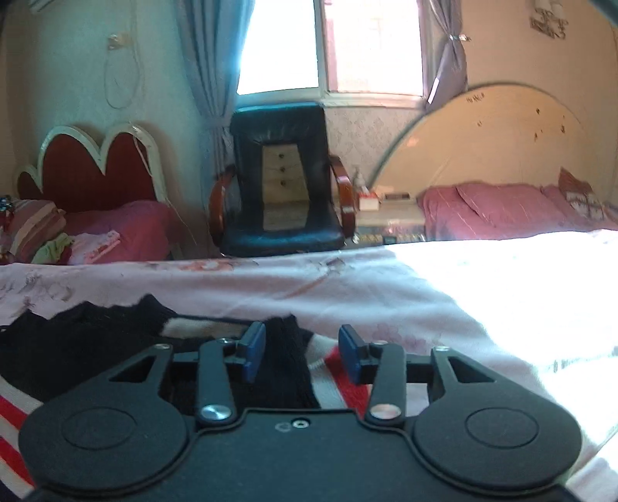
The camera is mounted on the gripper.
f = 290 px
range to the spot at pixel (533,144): 1.178 metres
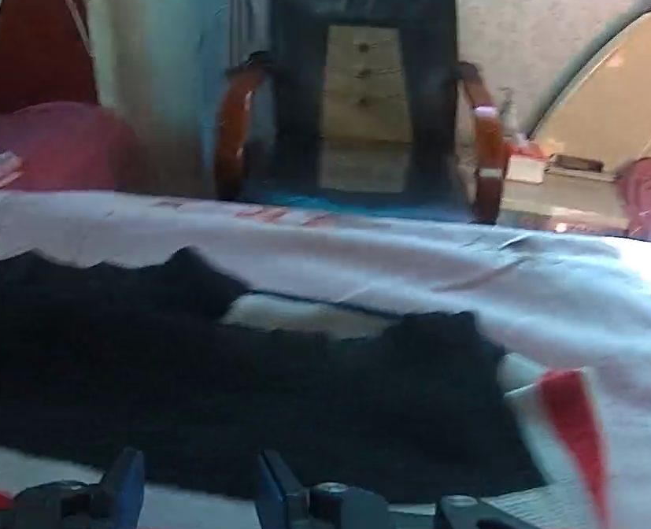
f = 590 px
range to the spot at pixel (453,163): 1.314 metres
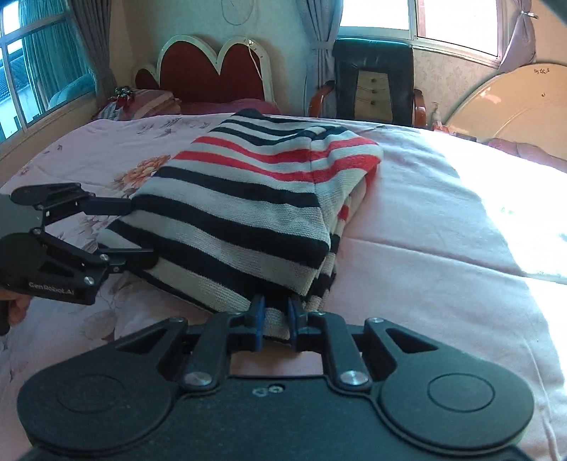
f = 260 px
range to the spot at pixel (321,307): 0.171 metres
